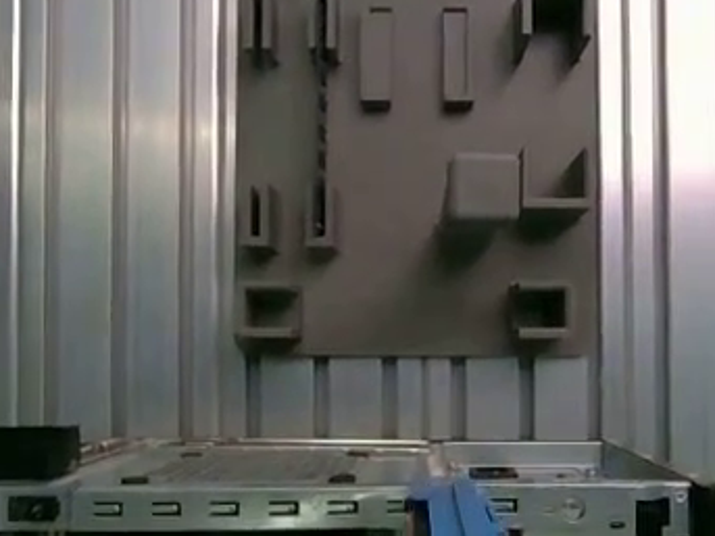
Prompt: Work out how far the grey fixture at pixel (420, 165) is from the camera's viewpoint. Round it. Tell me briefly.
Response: From the viewpoint of this photo, the grey fixture at pixel (420, 165) is 48 cm away.

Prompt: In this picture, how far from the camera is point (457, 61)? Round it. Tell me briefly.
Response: Point (457, 61) is at a depth of 48 cm.

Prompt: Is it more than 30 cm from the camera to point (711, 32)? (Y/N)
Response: Y.

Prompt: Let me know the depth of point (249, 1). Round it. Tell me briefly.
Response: Point (249, 1) is at a depth of 48 cm.

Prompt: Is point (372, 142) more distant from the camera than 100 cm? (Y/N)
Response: N.

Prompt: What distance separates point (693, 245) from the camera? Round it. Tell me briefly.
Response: In camera coordinates, point (693, 245) has a depth of 47 cm.

